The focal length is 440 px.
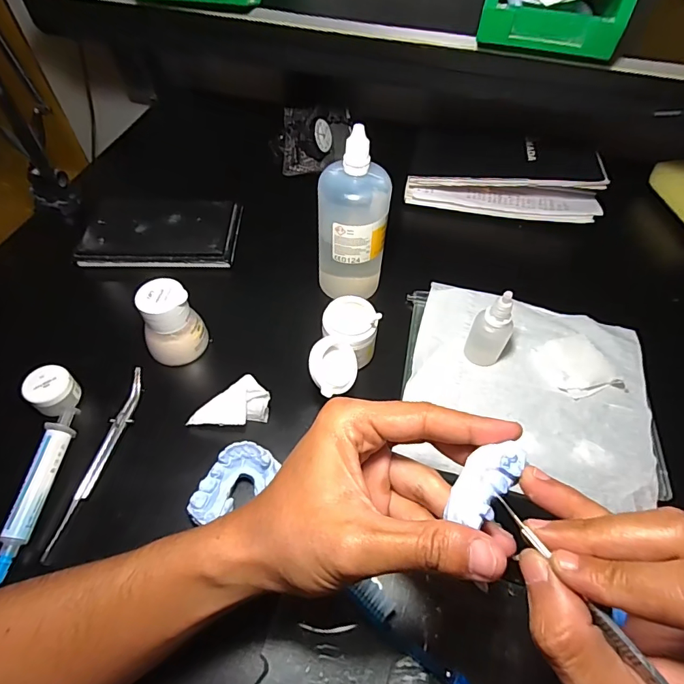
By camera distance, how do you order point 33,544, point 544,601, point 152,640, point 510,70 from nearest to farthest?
point 544,601 < point 152,640 < point 33,544 < point 510,70

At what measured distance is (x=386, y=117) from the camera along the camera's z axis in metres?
0.571

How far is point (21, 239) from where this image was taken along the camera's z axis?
490 mm

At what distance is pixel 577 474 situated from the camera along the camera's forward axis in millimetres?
322

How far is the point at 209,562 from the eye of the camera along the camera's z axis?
20.9 centimetres

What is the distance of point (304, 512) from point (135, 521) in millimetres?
177

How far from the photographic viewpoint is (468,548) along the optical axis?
0.575 feet

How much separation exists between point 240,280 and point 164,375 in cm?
36.4

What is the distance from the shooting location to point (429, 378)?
1.208ft

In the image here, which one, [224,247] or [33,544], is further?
[224,247]

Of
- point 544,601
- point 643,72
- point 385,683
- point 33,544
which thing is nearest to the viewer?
point 544,601

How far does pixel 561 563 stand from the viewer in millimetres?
169

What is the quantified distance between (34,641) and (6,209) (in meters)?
0.615

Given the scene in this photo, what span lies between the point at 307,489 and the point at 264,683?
13.6cm

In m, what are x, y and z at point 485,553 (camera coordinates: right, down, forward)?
(0.055, 0.081, 0.170)

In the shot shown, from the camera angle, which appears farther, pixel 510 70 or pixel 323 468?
pixel 510 70

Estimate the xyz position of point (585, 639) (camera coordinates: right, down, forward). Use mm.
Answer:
(87, 106, 159)

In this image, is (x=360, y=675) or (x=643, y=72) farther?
(x=643, y=72)

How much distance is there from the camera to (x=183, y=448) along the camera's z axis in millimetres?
342

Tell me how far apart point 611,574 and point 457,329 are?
25.7 centimetres

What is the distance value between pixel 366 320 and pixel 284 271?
42.1 centimetres

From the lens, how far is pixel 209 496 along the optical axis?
30.0cm

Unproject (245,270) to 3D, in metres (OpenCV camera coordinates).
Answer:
(-0.155, -0.115, 0.715)
